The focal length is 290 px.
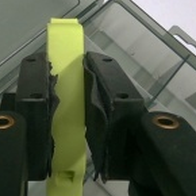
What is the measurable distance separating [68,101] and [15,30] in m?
0.140

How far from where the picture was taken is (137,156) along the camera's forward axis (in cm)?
8.1

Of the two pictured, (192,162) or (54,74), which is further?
(54,74)

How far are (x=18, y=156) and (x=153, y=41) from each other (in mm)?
174

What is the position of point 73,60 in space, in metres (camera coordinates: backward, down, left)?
(-0.096, -0.012, 0.008)

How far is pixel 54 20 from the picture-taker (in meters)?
0.098

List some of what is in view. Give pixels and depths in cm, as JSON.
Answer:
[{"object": "yellow-green strip", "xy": [66, 110], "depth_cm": 9.4}]

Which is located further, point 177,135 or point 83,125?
point 83,125

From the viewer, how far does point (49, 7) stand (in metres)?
0.228

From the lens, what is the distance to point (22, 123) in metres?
0.071

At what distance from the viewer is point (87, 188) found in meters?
0.193

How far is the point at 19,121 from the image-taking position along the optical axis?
2.83 inches

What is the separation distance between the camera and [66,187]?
9.4 centimetres

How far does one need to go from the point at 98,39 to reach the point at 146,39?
4.0 centimetres

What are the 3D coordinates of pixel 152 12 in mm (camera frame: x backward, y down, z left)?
(-274, -77, -47)

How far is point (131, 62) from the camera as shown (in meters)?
0.240

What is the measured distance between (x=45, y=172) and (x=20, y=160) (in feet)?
0.086
